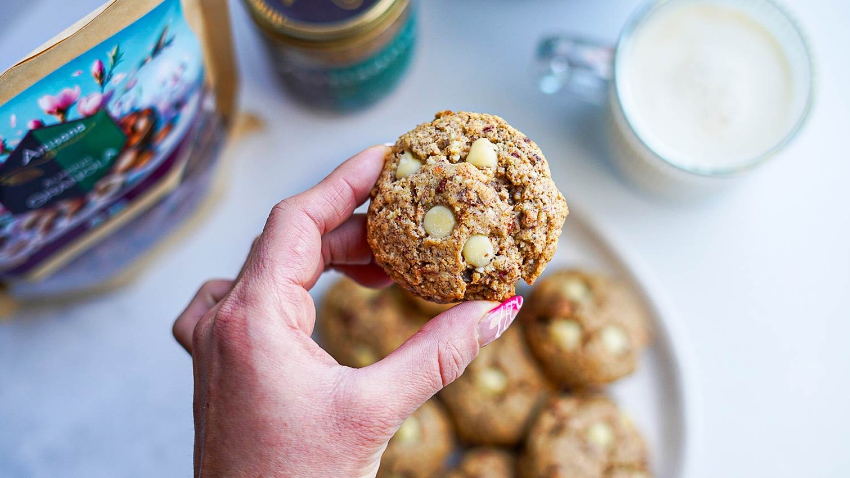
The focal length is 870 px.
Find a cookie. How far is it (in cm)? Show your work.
Position in the image: (464, 210)
Edges: (372, 251), (547, 172)
Apparent size = sqrt((547 - 372)**2 + (251 - 172)**2) = 192 px
Real size ~ 6.8 cm
Depth = focal length * real size / apparent size = 870 * 6.8 / 192 = 30.8 cm
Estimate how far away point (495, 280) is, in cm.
31.0
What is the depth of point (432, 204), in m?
0.308
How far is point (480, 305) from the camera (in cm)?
31.6
